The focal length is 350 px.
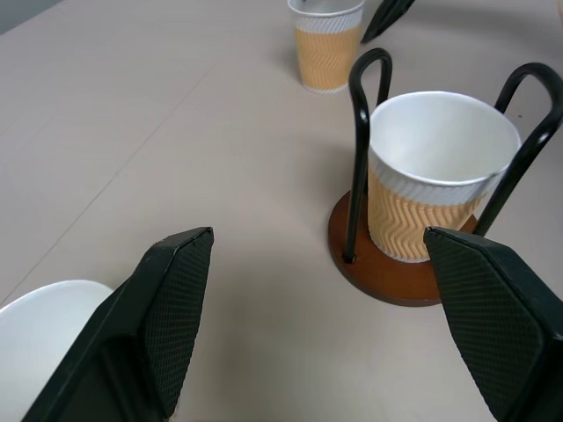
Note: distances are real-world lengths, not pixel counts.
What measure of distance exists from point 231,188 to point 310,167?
0.070 meters

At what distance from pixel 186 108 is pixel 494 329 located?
36.5cm

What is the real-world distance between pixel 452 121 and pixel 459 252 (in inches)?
5.88

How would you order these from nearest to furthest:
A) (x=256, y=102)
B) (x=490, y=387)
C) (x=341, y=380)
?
(x=490, y=387)
(x=341, y=380)
(x=256, y=102)

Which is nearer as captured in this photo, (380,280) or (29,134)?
(380,280)

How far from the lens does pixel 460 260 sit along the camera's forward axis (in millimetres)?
84

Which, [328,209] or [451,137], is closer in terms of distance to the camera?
[451,137]

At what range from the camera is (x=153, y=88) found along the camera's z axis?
1.328 ft

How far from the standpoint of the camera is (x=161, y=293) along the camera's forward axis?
6.6cm

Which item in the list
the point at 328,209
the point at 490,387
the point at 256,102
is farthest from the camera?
the point at 256,102

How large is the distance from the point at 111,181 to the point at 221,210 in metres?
0.115

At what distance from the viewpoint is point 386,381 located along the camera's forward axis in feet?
0.640

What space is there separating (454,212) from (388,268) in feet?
0.209

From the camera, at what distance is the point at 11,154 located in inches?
14.08

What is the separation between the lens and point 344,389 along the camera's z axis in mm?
195

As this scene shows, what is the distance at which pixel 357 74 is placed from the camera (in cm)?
17.3

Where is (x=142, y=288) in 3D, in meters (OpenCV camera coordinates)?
(-0.026, 0.015, 0.065)

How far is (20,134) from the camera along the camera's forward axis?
0.378 m

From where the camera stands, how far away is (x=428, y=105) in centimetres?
20.5

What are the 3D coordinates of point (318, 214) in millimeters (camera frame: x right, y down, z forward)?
(29, 2, 270)

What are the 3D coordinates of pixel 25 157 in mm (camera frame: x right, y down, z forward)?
(-263, -56, 351)

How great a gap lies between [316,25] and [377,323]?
0.843 feet

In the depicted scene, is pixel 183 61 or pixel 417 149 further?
pixel 183 61
